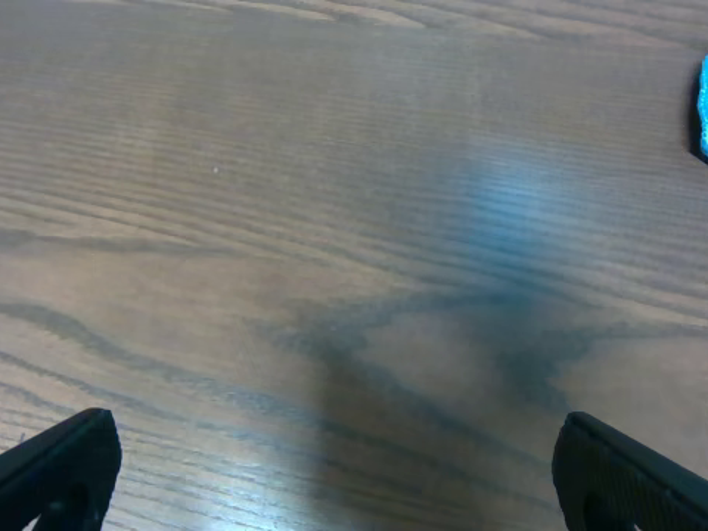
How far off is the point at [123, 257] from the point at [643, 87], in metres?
about 0.312 metres
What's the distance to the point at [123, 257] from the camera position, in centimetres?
about 25.2 centimetres
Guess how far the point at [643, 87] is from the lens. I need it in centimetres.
about 28.6 centimetres
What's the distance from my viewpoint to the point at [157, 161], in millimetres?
about 278 millimetres
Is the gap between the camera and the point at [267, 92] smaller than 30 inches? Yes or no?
yes
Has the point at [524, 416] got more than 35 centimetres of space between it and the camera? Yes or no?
no
